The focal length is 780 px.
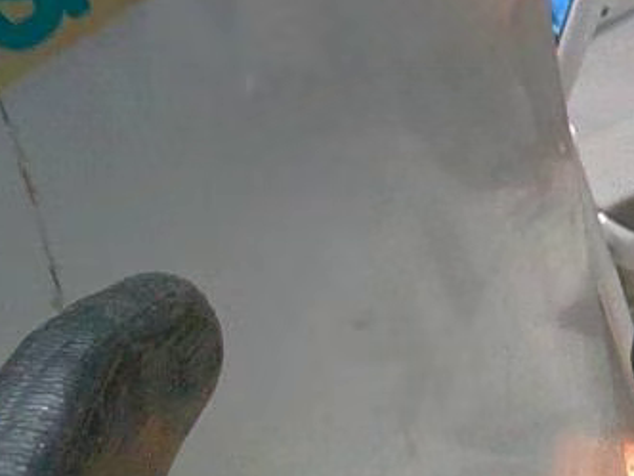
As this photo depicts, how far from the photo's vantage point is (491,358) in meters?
0.47

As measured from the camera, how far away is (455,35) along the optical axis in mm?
394

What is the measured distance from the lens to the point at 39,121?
0.22 m

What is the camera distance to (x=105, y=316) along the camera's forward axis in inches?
3.22

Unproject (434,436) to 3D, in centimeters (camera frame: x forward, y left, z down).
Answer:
(42.1, -6.5, 10.9)

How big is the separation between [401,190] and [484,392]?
15.9cm

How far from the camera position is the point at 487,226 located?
448mm

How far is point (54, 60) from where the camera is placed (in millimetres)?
219

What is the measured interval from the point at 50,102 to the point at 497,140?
0.29m

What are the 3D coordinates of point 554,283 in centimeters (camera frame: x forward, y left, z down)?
(53.2, -16.6, 3.2)

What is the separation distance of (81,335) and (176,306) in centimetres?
1.6

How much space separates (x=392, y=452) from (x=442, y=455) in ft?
0.17

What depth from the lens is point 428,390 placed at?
1.349 ft

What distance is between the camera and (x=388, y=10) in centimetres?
34.7

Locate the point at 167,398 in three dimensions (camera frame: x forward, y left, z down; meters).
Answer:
(0.090, 0.017, 0.018)

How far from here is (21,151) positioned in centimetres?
21.5

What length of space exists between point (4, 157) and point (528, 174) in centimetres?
34.7

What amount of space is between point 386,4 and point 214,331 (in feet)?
0.89
